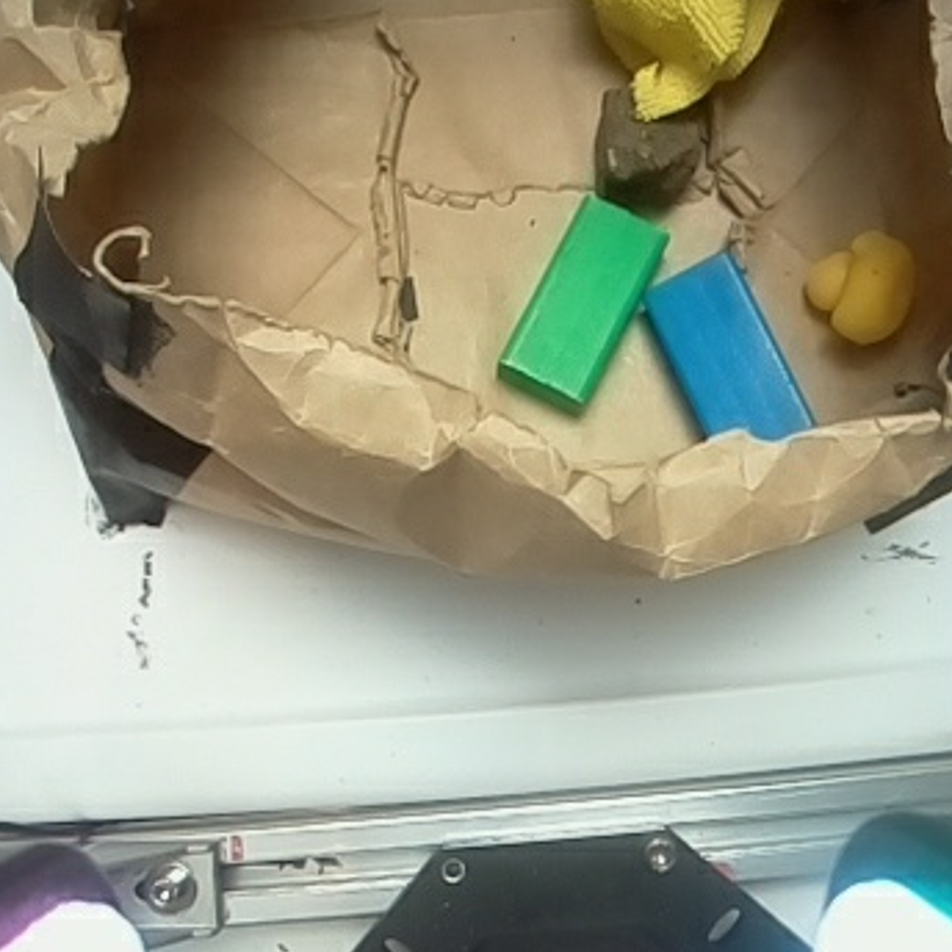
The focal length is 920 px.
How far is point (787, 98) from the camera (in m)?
0.288
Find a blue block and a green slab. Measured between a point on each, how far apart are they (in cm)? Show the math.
Blue block: at (726, 347), depth ≈ 27.3 cm
Green slab: at (582, 303), depth ≈ 27.9 cm
Difference across the image ≈ 4.5 cm
Depth difference = 27.9 - 27.3 = 0.6 cm
Straight-line distance = √(difference across the image² + depth difference²) = √(4.5² + 0.6²) = 4.5 cm
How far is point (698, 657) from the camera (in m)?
0.283
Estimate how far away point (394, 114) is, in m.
0.294
